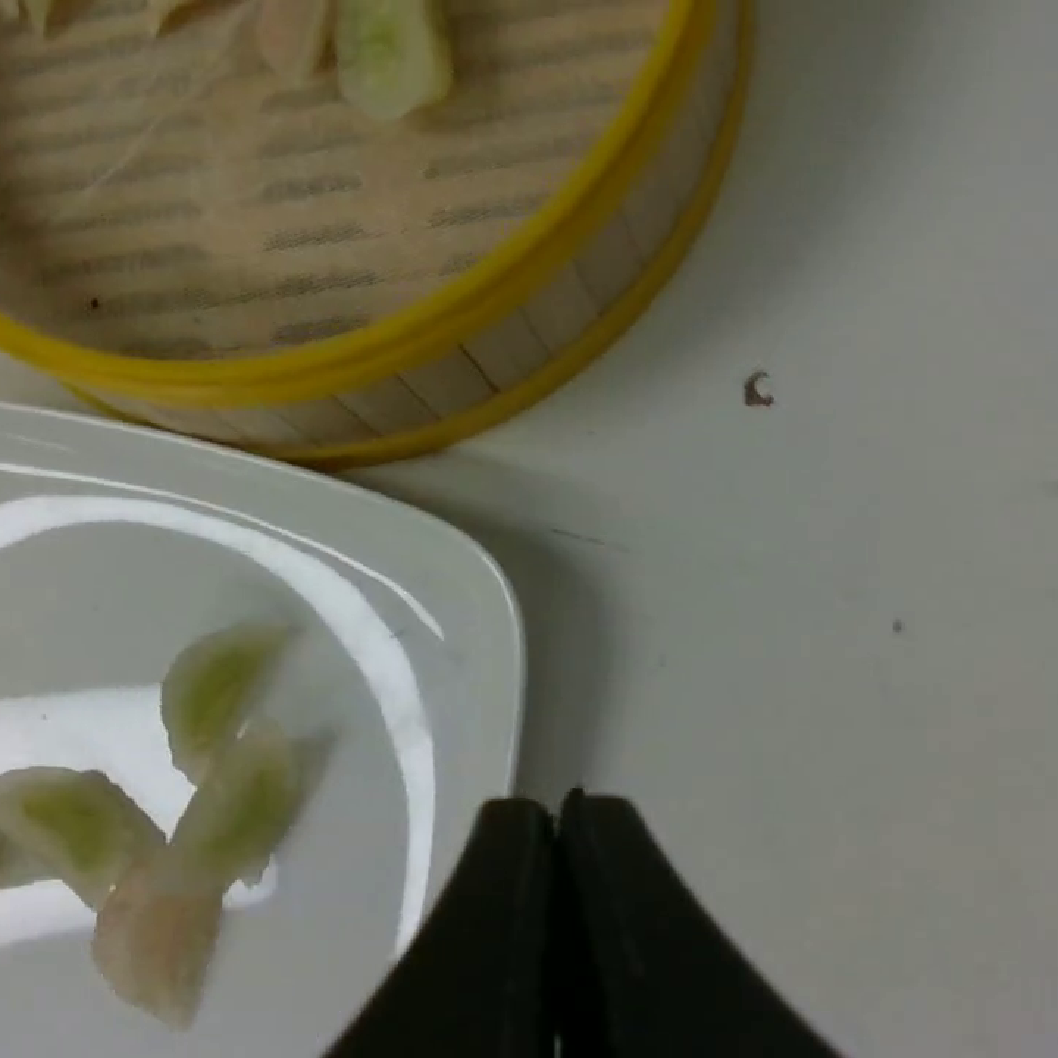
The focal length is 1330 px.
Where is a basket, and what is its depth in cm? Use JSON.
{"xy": [326, 284], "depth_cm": 36.0}
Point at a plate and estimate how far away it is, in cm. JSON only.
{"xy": [91, 538], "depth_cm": 40.6}
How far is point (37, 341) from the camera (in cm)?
32.3
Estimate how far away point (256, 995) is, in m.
0.37
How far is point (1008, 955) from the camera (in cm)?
9.0
